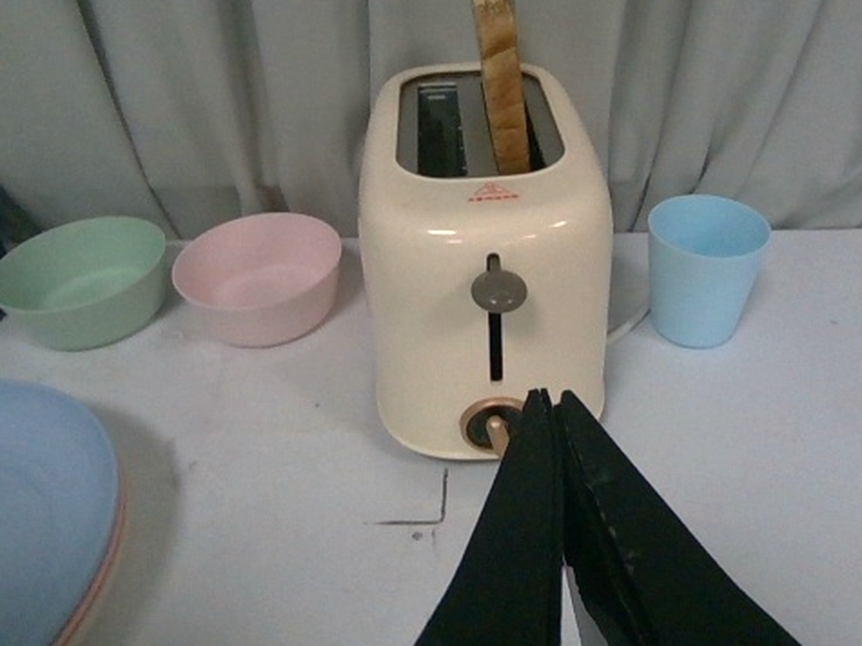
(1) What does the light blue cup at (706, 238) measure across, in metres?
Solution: 0.064
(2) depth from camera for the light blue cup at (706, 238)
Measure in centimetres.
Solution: 49.1
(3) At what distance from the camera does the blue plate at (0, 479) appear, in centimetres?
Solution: 39.9
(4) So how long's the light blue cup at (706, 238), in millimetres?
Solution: 101
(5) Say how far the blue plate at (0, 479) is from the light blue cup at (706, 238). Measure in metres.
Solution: 0.454
